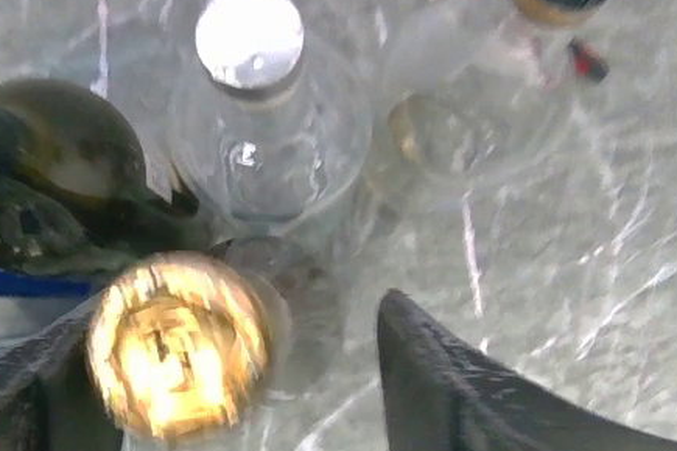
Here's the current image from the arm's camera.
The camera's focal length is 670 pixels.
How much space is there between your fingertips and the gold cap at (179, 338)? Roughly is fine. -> approx. 5 cm
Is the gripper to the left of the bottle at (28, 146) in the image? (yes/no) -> no
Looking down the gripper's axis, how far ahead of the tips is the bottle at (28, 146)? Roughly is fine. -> approx. 6 cm
